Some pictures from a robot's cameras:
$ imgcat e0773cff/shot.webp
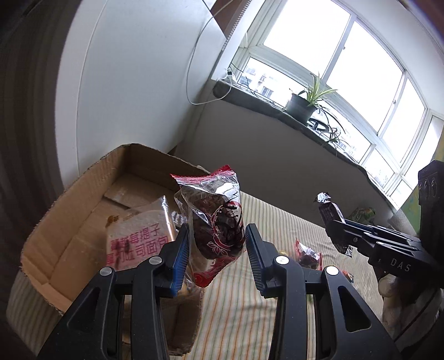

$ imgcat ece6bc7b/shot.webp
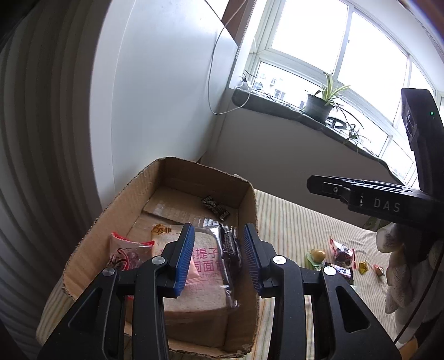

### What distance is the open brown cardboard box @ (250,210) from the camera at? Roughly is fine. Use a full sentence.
The camera sees the open brown cardboard box @ (250,210) at a depth of 25 centimetres.

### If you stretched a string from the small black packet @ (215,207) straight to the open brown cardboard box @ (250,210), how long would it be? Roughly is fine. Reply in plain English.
Straight-line distance, the small black packet @ (215,207) to the open brown cardboard box @ (250,210): 6 centimetres.

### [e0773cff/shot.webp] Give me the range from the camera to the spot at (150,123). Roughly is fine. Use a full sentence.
The spot at (150,123) sits 38 centimetres from the camera.

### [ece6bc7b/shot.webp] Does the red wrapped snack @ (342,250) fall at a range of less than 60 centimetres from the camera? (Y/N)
Y

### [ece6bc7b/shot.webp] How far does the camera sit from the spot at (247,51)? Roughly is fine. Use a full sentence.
The spot at (247,51) is at a depth of 71 centimetres.

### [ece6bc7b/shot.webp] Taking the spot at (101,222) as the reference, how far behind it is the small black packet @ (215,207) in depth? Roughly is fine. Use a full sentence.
From the camera, the small black packet @ (215,207) is more distant than the spot at (101,222) by 14 centimetres.

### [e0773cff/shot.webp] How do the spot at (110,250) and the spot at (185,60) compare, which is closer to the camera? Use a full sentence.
Comparing the spot at (110,250) and the spot at (185,60), the smaller distance from the camera belongs to the spot at (110,250).

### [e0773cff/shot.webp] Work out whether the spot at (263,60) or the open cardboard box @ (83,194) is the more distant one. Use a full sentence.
Of the spot at (263,60) and the open cardboard box @ (83,194), the more remote from the camera is the spot at (263,60).

